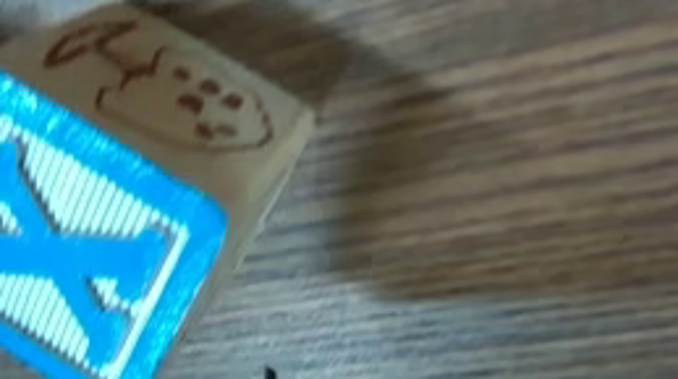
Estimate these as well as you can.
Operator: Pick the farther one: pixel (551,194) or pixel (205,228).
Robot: pixel (551,194)
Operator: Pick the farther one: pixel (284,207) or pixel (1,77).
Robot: pixel (284,207)
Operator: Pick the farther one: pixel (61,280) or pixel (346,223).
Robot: pixel (346,223)
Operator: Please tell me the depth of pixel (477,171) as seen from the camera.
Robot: 101 mm
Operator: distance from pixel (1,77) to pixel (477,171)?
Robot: 54 mm
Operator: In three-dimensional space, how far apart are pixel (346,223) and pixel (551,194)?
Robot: 25 mm
